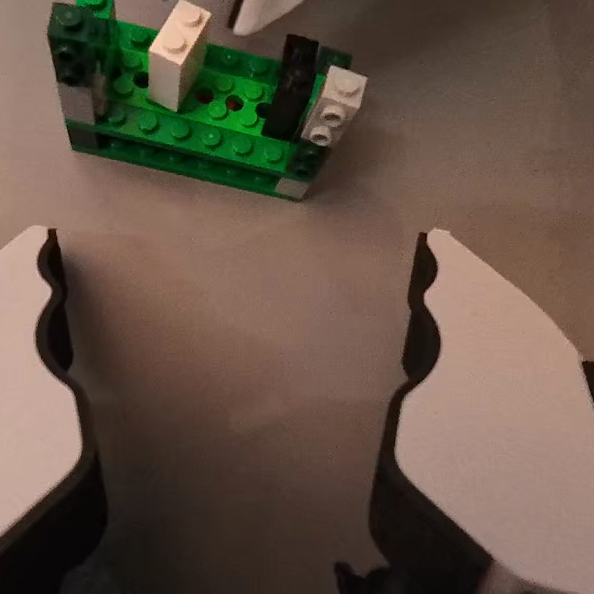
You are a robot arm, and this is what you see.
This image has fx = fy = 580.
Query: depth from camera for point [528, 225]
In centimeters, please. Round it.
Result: 18 cm
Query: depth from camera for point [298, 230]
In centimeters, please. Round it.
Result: 16 cm
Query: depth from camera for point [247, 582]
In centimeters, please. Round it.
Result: 14 cm
